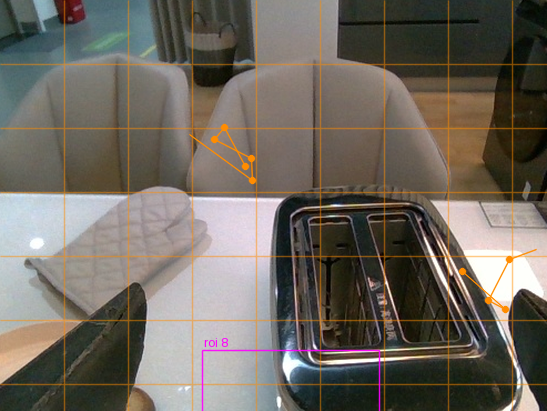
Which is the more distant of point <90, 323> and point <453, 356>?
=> Point <453, 356> is more distant.
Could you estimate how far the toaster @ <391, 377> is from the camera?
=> 0.261 meters or so.
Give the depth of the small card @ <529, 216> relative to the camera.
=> Looks like 0.707 meters.
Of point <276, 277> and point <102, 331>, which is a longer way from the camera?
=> Point <276, 277> is deeper.
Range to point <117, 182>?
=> 1.057 meters, roughly.
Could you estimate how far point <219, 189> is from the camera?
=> Somewhere near 0.860 meters.
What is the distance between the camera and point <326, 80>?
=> About 0.896 meters from the camera.
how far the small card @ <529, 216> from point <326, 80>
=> I'd say 0.456 meters.
